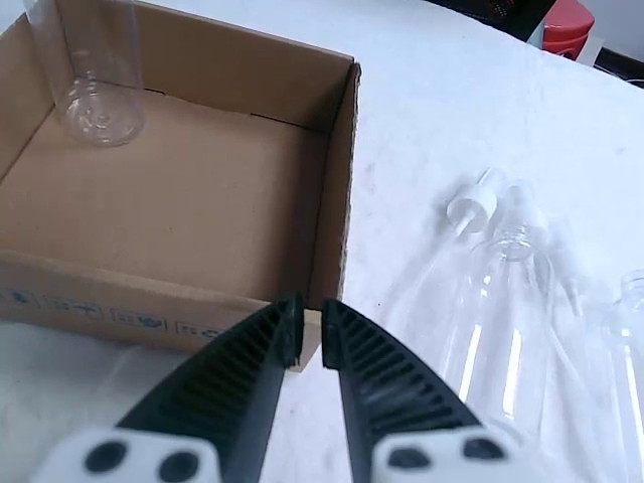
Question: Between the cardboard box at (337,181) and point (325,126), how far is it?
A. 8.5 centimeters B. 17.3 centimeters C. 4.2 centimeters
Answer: A

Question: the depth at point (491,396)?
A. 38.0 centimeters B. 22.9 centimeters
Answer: B

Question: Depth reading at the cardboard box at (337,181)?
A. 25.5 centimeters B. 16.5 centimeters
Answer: A

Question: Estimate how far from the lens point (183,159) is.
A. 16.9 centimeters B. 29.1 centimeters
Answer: B

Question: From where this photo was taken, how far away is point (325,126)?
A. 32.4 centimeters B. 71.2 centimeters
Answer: A

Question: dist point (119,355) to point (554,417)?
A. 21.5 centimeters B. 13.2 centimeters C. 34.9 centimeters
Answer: A

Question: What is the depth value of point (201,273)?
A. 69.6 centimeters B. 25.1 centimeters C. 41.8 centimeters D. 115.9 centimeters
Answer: B

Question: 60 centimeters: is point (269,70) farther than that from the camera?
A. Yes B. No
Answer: B

